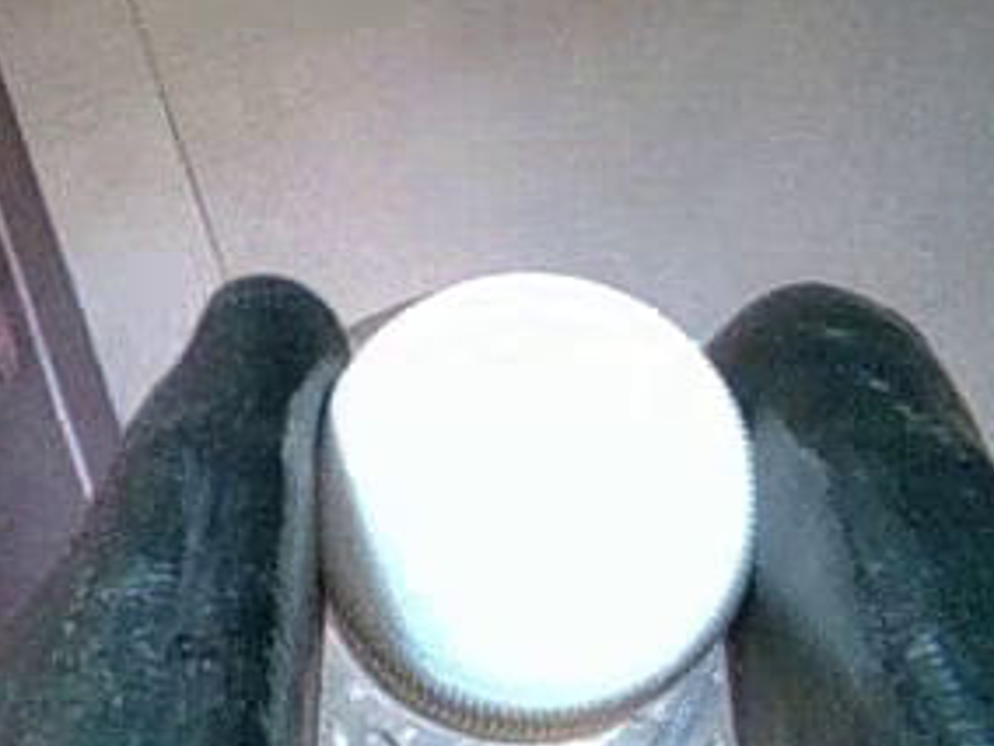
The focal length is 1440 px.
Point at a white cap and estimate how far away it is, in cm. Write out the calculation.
Pixel: (533, 457)
Endpoints: (537, 274), (537, 737)
Size in the image = 737 - 274 = 463 px
True size ≈ 2.9 cm
Depth = focal length * true size / size in the image = 1440 * 2.9 / 463 = 9.0 cm
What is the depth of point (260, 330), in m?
0.096
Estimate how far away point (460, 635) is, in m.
0.081
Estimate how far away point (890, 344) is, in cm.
9.0
